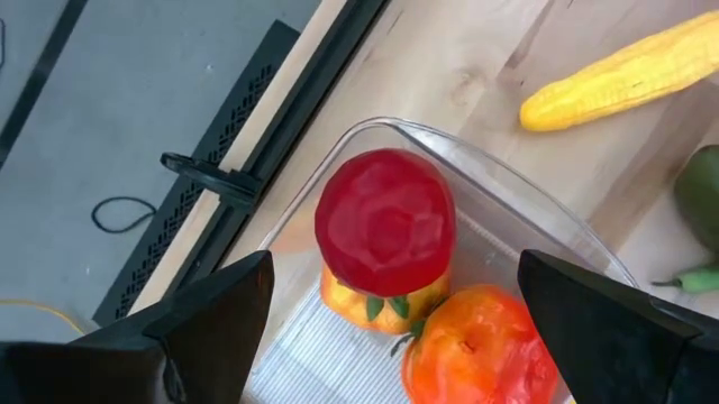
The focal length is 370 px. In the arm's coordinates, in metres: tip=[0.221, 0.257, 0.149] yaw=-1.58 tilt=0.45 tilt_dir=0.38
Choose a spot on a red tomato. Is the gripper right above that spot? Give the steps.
Red tomato: pixel (384, 221)
Going straight down, the gripper lands at: (406, 259)
Offset right in the image ~ -0.008 m
Offset up in the image ~ 0.016 m
Image right, in the arm's axes = (cos(yaw), sin(yaw)) = (cos(-1.58), sin(-1.58)) = (-0.009, -1.000)
Image up, in the arm's axes = (-sin(yaw), cos(yaw)) = (1.000, -0.009)
Move = offset right * image right + offset up * image up = -0.008 * (-0.009, -1.000) + 0.016 * (1.000, -0.009) = (0.016, 0.008) m
Target = tip + move = (0.221, 0.257) + (0.016, 0.008) = (0.237, 0.265) m
Distance to move = sqrt(0.016**2 + 0.008**2) = 0.018 m
Lined up (within 0.02 m)? 0.018 < 0.02, so yes
